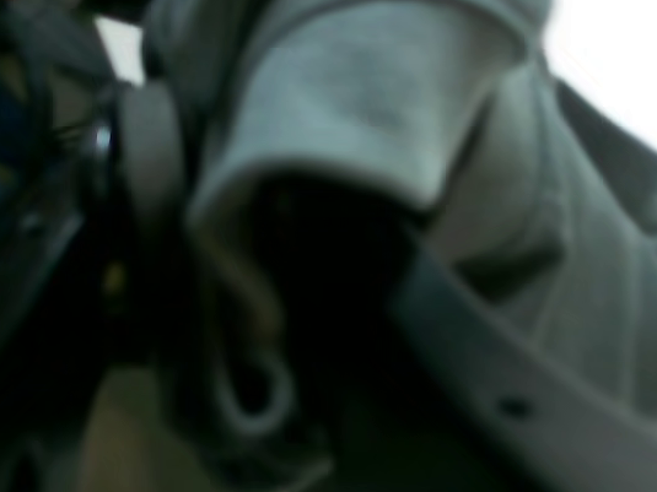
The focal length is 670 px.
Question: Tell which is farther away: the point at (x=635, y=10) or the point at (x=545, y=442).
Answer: the point at (x=635, y=10)

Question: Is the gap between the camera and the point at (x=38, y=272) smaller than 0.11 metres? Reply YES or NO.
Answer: YES

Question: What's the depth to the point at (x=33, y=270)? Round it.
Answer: roughly 0.07 metres

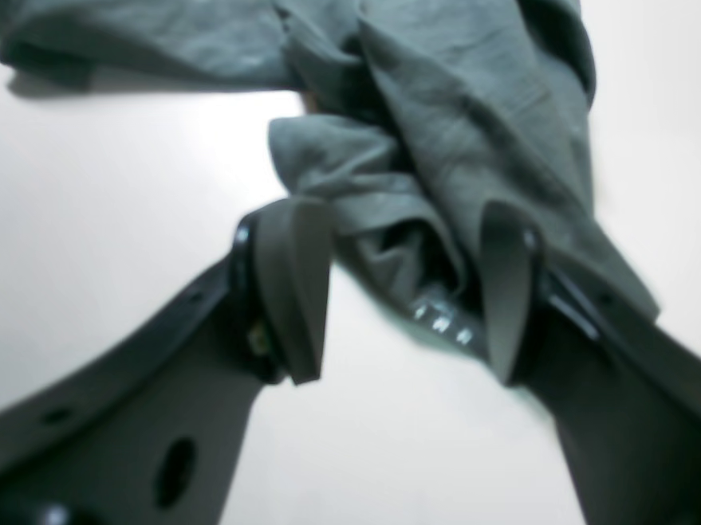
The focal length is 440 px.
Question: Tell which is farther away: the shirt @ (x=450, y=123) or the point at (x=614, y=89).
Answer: the point at (x=614, y=89)

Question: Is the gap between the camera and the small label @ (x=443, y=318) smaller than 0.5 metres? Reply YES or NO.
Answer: YES

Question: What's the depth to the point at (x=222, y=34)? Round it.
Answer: roughly 0.25 metres

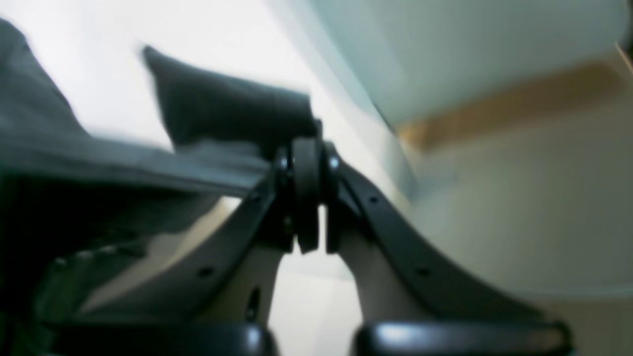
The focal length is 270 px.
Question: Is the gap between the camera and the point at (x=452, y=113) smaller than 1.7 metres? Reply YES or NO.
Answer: YES

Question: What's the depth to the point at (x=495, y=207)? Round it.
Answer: roughly 0.52 metres

